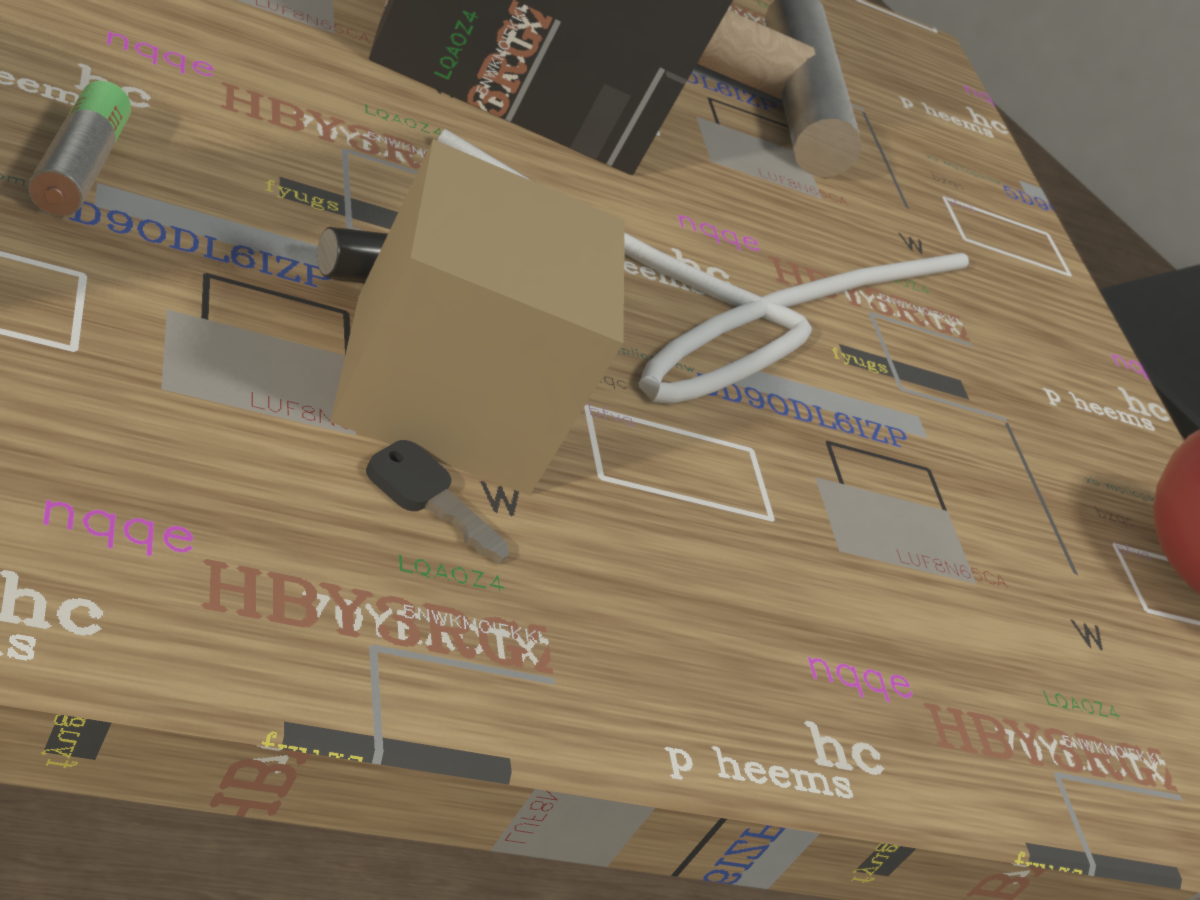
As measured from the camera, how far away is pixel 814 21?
708 millimetres

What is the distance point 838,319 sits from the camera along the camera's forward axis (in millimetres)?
588

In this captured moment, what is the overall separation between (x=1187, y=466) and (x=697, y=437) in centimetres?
17.1

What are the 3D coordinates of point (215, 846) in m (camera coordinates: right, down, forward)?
(-0.334, 0.345, 1.436)

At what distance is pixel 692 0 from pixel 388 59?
0.106m

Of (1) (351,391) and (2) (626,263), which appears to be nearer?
(1) (351,391)

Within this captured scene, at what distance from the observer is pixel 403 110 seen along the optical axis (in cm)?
55.5

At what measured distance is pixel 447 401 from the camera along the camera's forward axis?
0.422 m

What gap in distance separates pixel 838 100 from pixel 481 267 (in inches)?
11.72

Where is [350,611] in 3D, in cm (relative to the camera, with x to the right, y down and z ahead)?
(-5.8, 3.8, 38.4)

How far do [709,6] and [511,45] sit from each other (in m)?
0.068

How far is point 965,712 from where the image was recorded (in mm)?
461

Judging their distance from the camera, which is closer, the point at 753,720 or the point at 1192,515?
the point at 753,720

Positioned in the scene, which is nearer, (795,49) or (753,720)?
(753,720)

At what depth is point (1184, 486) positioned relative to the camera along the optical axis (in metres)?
0.542

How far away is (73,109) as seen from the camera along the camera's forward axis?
45.4 cm

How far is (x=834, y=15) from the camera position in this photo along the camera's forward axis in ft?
2.624
